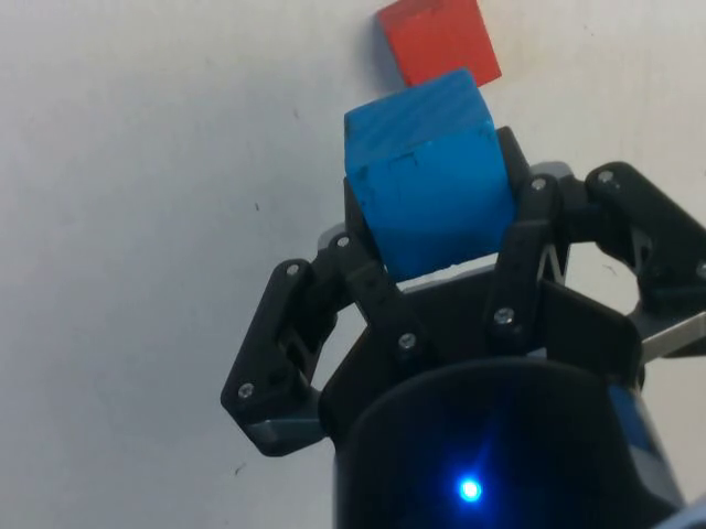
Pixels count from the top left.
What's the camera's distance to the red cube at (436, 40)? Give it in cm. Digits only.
35.5
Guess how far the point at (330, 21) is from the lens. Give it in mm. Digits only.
392
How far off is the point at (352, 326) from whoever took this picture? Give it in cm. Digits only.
51.0
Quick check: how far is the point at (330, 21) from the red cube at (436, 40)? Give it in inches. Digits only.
2.8
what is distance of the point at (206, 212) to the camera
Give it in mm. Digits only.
451
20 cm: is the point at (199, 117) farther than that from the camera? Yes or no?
Yes
